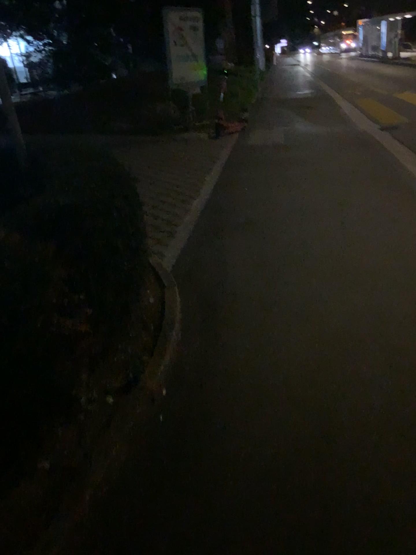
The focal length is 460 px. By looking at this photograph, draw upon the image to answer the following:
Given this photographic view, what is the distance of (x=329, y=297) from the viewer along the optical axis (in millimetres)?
2967

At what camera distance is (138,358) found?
92.8 inches

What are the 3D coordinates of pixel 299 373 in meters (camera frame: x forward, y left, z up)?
(2.27, -0.45, -0.50)

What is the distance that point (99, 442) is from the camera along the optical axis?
1821 mm

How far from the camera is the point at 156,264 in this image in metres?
3.55

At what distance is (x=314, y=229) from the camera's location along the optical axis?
4082mm

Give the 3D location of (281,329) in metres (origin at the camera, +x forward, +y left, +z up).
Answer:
(2.65, -0.43, -0.33)

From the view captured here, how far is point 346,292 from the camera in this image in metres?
3.00

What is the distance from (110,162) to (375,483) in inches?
82.8

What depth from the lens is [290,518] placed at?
1.56 meters

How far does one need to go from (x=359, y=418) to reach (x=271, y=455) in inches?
17.1

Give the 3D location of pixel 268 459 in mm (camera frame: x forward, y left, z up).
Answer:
(1798, -240, -732)

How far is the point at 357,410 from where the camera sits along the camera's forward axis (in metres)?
2.01

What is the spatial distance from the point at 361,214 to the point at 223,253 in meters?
1.52

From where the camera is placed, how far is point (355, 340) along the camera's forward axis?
8.20 ft

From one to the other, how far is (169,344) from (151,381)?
385mm

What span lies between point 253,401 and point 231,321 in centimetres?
72
